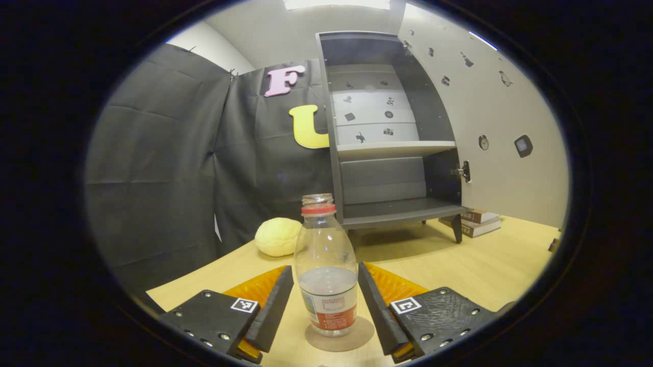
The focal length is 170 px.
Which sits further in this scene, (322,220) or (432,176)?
(432,176)

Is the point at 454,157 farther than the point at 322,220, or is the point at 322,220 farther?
the point at 454,157

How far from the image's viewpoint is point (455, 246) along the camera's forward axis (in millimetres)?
351

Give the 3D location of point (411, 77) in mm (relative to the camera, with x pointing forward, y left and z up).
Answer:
(484, -371, 535)

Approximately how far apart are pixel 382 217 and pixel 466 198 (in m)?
0.254

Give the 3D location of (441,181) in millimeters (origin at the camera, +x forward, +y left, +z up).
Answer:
(471, -406, 15)

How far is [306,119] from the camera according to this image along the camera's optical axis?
32.69 inches

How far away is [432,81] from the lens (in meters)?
0.342

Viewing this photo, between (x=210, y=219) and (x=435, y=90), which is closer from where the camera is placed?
(x=435, y=90)

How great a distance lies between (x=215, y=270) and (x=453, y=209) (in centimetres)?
71.6

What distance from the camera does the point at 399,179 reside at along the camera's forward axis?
0.624m

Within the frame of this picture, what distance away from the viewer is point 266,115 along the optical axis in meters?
0.862

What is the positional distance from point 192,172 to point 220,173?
19.2 centimetres

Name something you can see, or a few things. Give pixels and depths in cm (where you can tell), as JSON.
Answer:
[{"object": "clear bottle", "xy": [326, 255]}, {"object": "books", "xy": [473, 227]}, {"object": "table", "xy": [484, 270]}, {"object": "grey cabinet", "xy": [387, 173], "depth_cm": 63.0}, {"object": "round brown coaster", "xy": [358, 334]}]

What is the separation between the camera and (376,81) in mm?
637

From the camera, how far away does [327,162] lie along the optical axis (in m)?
0.802

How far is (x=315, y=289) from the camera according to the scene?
0.108 m

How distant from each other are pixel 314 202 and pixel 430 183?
60.2 cm
